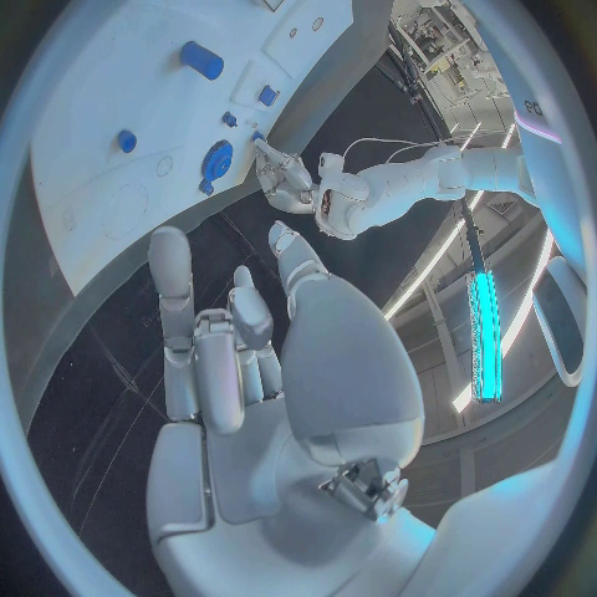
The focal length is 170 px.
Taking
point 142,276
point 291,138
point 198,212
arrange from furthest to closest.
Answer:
point 142,276, point 291,138, point 198,212

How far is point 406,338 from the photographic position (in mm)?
2575

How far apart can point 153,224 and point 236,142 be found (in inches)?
7.03

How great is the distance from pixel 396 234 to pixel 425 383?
234.3 cm

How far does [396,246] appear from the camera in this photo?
1.069 metres

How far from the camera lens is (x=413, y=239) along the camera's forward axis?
1.057 meters

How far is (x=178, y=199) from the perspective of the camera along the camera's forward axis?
0.210m

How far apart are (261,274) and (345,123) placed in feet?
2.343

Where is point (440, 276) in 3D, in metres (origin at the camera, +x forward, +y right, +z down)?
(2.576, 2.944, -0.334)

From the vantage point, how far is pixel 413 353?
2.416 metres

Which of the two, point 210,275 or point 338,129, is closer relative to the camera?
point 338,129

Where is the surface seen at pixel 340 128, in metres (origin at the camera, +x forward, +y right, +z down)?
(0.553, 0.197, -0.568)

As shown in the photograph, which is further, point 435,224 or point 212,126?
point 435,224

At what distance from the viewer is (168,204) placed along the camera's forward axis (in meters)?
0.194

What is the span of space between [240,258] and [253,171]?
0.515m

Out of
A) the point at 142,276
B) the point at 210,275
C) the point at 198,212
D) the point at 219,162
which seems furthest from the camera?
the point at 210,275

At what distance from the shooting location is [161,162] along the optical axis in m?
0.132

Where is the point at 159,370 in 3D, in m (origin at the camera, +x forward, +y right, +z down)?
(0.538, -0.550, 0.239)

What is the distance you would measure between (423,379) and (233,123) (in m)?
3.286

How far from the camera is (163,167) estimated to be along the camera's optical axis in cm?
14.0

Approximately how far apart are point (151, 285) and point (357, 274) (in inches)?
47.42

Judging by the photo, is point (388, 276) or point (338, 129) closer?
point (338, 129)

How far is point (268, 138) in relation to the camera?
0.323 meters
